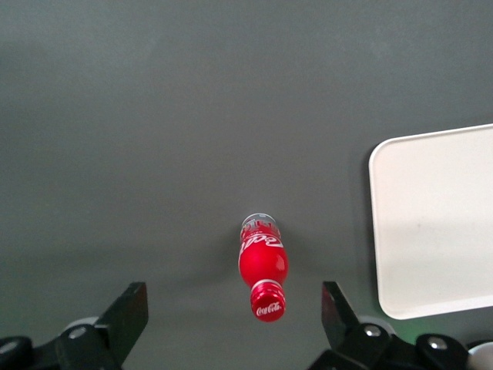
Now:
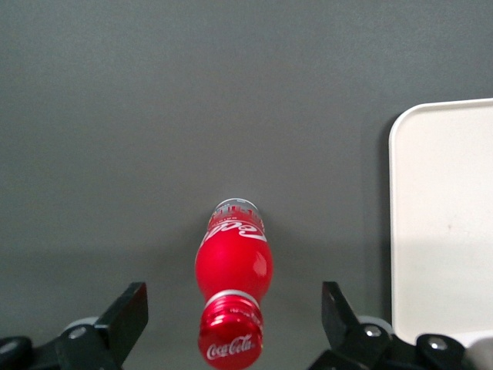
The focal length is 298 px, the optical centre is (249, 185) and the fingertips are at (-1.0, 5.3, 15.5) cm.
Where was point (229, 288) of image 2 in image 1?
[263, 278]
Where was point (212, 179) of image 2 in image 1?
[239, 199]
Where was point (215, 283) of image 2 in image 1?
[255, 276]
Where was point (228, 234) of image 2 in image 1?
[259, 245]
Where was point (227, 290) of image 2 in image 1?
[263, 280]
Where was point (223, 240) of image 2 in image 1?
[256, 249]
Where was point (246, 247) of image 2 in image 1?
[271, 253]
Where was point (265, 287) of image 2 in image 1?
[283, 278]
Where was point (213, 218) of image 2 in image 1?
[244, 230]
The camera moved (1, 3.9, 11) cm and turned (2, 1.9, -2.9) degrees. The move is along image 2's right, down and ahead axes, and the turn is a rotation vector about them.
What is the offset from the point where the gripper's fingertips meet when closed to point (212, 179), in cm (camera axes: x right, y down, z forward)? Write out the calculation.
Match in image 1: (239, 199)
Lens distortion: small
With the camera's turn undone = (239, 199) rotated by (-2, -1.9, 2.9) degrees = (228, 209)
Shift in y = 209 - 179 = 30 px
Pixels from centre = 209 - 185 = 24 px
Depth = (focal length × move down - pixels from centre × move ahead) / shift = (298 × 3.9 - 24 × 11) / 30 = (1162.2 - 264) / 30 = 898.2 / 30 = 29.9 cm
Right of the camera = (x - centre x) × depth / focal length = (212 - 249) × 29.9 / 298 = -3.7 cm
Down from the camera = (y - centre y) × depth / focal length = (179 - 185) × 29.9 / 298 = -0.6 cm
From the fingertips = (right, down, depth) - fingertips = (-3.7, -0.6, 29.9) - (-1.0, 5.3, 15.5) = (-2.7, -5.9, 14.4) cm
Would closing now pinch that exact spot? no
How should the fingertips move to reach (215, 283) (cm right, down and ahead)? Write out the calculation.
Match in image 1: (255, 276)
Lens distortion: small
With the camera's turn undone = (255, 276) rotated by (-2, -1.9, 2.9) degrees = (240, 287)
Shift in x = 240 - 215 = 25 px
Pixels from centre = 240 - 249 = -9 px
Depth = (focal length × move right - pixels from centre × move ahead) / shift = (298 × 1 - (-9) × 11) / 25 = (298 - (-99)) / 25 = 397 / 25 = 15.9 cm
Right of the camera = (x - centre x) × depth / focal length = (215 - 249) × 15.9 / 298 = -1.8 cm
Down from the camera = (y - centre y) × depth / focal length = (283 - 185) × 15.9 / 298 = 5.2 cm
From the fingertips = (right, down, depth) - fingertips = (-1.8, 5.2, 15.9) - (-1.0, 5.3, 15.5) = (-0.8, -0.1, 0.4) cm
Would closing now pinch that exact spot? yes
